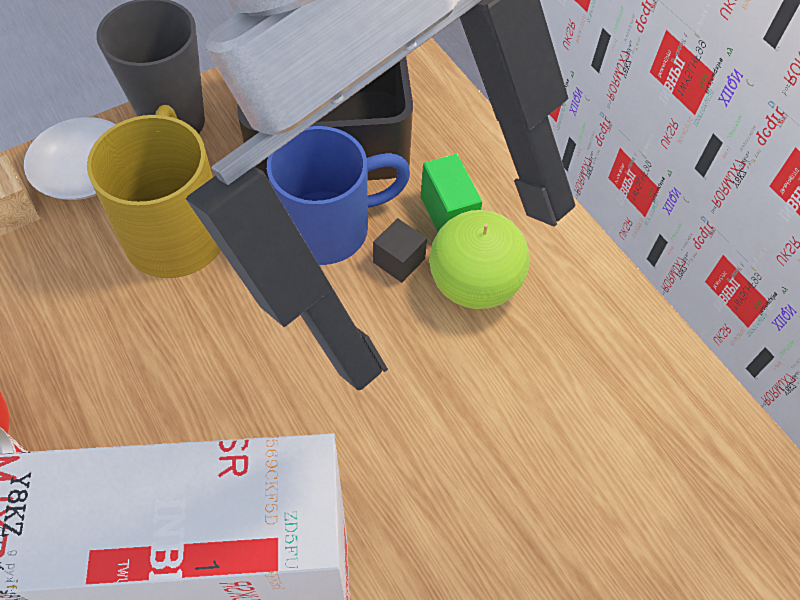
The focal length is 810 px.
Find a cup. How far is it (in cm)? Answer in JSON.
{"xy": [151, 42], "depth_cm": 67.9}
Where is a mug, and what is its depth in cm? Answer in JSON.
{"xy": [150, 174], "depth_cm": 64.7}
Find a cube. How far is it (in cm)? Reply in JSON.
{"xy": [399, 250], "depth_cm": 62.2}
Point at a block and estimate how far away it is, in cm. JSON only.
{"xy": [447, 190], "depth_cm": 63.2}
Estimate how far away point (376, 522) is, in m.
0.547
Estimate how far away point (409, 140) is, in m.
0.669
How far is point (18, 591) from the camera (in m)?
0.334
